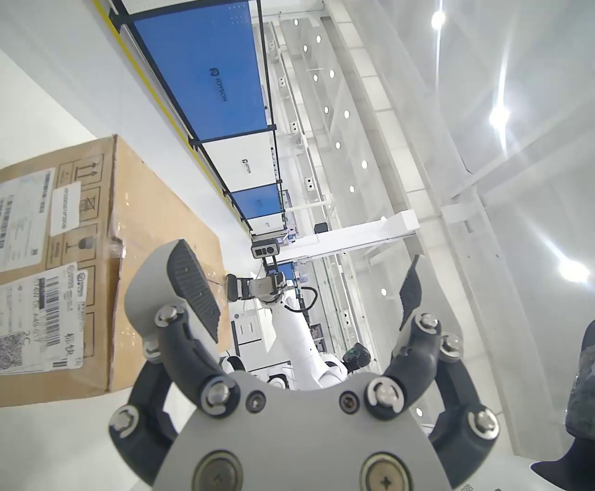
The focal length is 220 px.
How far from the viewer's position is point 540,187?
2907mm

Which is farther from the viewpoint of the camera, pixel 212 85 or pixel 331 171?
pixel 331 171

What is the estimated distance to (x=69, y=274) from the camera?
0.171m

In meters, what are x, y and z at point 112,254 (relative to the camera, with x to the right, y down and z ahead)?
(-0.164, 0.007, 0.182)

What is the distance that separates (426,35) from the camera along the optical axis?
3.825 m

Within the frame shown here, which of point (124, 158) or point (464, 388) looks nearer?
point (464, 388)

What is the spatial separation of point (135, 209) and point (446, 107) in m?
5.361

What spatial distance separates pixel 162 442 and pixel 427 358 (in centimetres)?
8.6

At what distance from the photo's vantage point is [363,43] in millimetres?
5311

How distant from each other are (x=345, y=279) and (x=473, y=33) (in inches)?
240.95

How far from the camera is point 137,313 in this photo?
0.258ft

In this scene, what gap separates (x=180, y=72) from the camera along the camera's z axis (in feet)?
6.680

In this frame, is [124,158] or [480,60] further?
[480,60]

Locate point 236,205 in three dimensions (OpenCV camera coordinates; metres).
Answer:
(-1.391, -0.827, 4.550)

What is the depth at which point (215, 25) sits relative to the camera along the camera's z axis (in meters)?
1.746

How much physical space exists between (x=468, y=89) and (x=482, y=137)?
0.859 metres

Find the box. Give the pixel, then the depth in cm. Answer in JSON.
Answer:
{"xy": [70, 232], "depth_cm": 18.2}

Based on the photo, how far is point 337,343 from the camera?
273.85 inches
